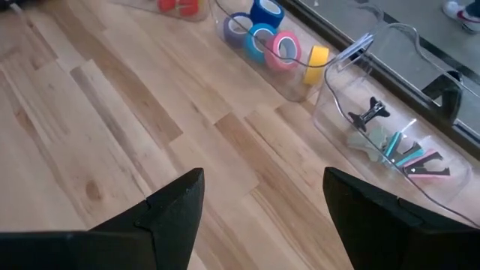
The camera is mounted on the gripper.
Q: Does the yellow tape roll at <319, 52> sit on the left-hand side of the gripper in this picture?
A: No
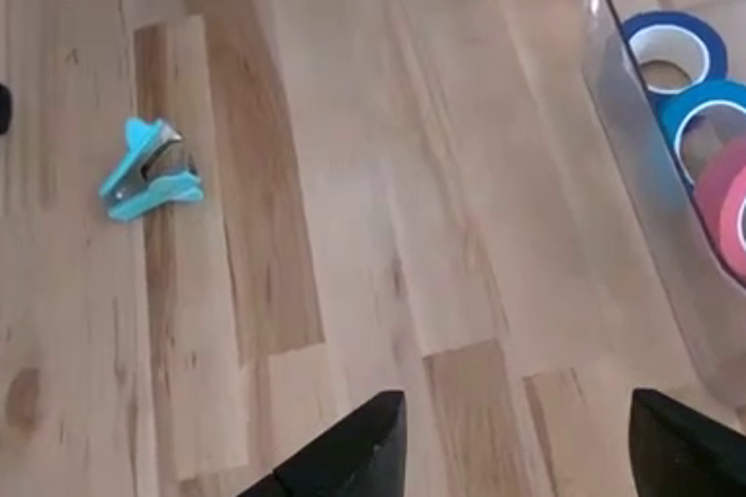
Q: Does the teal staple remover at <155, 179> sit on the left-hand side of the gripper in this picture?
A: Yes
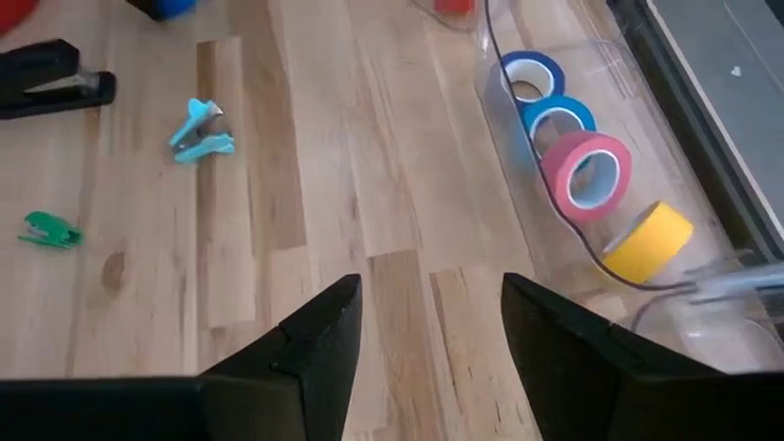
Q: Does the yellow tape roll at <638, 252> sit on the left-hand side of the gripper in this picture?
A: No
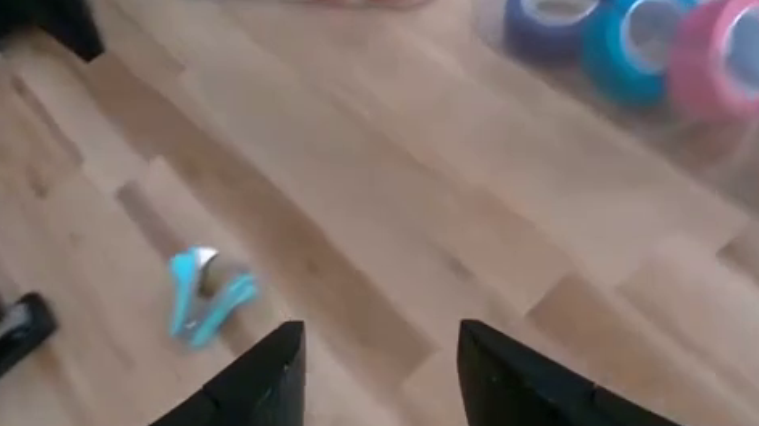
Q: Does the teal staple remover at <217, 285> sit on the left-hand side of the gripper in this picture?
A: Yes
